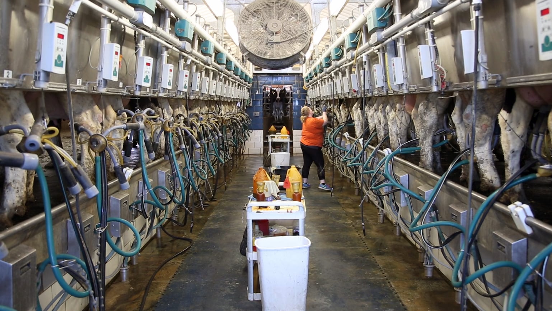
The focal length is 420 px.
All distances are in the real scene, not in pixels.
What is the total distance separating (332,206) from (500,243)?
3.63 meters

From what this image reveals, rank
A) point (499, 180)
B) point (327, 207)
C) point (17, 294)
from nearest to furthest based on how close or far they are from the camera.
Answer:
point (17, 294) → point (499, 180) → point (327, 207)

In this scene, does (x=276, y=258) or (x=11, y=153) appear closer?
(x=11, y=153)

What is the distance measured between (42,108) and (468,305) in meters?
3.12

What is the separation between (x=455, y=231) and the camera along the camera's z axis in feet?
8.80

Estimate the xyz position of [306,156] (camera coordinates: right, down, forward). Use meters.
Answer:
(0.49, 0.01, 6.86)

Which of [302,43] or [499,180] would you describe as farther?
[302,43]

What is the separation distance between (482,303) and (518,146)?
3.44ft

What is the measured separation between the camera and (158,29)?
11.9 feet

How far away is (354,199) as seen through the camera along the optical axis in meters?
6.13

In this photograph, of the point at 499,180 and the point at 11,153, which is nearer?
the point at 11,153

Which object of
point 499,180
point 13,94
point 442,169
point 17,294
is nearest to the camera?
point 17,294

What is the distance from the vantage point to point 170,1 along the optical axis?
3921mm

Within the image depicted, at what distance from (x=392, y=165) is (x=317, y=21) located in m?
4.84

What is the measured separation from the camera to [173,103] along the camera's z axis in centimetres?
555

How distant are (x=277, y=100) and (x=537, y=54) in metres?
10.6

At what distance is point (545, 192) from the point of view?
297 centimetres

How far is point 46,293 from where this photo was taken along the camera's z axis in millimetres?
2367

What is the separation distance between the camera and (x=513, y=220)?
6.81 ft

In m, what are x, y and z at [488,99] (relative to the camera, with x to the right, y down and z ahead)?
(1.36, -0.36, 2.71)

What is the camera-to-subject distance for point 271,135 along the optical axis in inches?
359

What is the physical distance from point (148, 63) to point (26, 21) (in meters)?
1.30

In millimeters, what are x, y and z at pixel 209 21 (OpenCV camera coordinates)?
(-1360, -2748, 8636)
